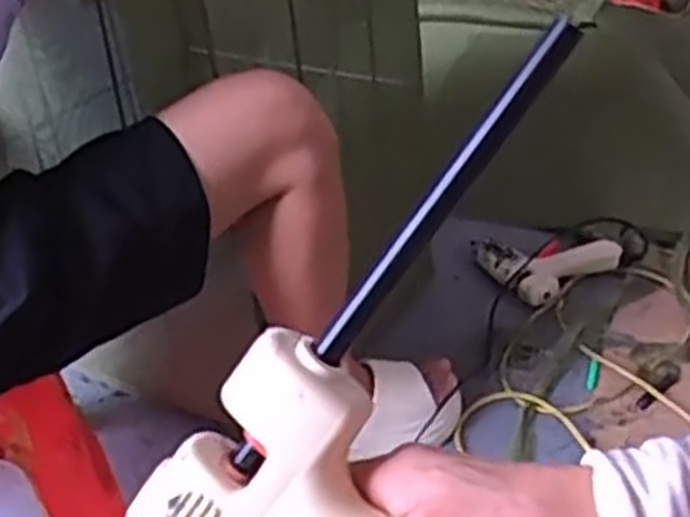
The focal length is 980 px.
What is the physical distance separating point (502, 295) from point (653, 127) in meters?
0.484

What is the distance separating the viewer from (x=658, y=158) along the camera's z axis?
1523 mm

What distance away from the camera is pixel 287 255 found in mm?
905

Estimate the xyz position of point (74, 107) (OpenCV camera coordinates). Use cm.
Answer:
(-28.3, -15.8, 103.8)

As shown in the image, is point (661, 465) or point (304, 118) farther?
point (304, 118)

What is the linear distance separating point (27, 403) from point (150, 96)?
522 millimetres

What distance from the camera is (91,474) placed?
0.944m

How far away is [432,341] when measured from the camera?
1.298 metres

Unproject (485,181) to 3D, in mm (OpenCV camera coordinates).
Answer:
(200, -110, 1379)

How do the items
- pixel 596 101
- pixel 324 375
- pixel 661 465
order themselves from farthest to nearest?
1. pixel 596 101
2. pixel 324 375
3. pixel 661 465

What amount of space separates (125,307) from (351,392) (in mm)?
519

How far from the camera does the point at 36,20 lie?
98.0cm

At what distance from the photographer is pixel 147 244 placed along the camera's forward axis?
784 mm

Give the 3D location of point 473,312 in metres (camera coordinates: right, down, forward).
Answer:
(0.173, 0.073, 1.307)

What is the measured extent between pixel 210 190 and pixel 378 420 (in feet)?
1.173

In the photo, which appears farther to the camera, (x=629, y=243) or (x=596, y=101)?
(x=596, y=101)

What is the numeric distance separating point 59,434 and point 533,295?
648 millimetres

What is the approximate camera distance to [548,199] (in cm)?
139.1

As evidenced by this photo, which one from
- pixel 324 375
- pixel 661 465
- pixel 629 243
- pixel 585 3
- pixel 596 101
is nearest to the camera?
pixel 661 465

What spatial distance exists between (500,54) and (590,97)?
0.161 meters

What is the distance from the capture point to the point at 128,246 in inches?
30.68

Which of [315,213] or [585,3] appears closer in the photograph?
[315,213]

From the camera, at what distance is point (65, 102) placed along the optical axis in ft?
3.402
